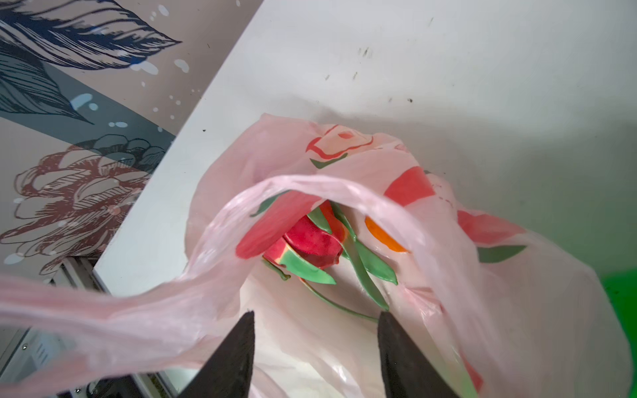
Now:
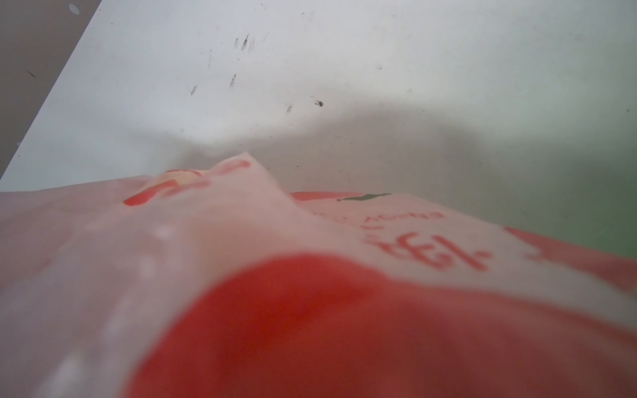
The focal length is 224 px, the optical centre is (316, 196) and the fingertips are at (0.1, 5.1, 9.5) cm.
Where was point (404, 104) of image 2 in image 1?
[463, 111]
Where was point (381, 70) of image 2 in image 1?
[452, 87]
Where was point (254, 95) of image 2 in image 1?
[368, 87]
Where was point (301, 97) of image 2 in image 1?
[398, 95]
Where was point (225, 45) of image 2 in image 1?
[351, 51]
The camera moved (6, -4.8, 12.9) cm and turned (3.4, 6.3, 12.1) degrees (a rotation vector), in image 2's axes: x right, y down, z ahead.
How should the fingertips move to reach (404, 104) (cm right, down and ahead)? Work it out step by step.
Match in image 1: (463, 111)
Lens distortion: small
With the camera's turn undone = (463, 111) rotated by (-3.4, -6.3, -12.1) degrees = (410, 106)
Disparity in x = 410 − 404 = 6 px, too small to triangulate
Depth by eye ≈ 15.4 cm
Right of the camera ≈ 6.0 cm
Down from the camera ≈ -5.9 cm
Offset = (right, down, depth) − fingertips = (6.0, -5.9, 15.4) − (0.1, 5.1, 9.5) = (5.9, -11.0, 5.9) cm
If I closed now, would that point be between the fingertips? no
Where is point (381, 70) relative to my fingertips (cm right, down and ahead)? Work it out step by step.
Match in image 1: (452, 87)
Lens distortion: small, but non-square pixels can throw off triangulation
Depth by eye ≈ 16.4 cm
Right of the camera ≈ 4.8 cm
Down from the camera ≈ -8.6 cm
Offset = (right, down, depth) − fingertips = (4.8, -8.6, 16.4) − (0.1, 5.1, 9.5) = (4.7, -13.7, 6.9) cm
If I closed now, would that point be between the fingertips? no
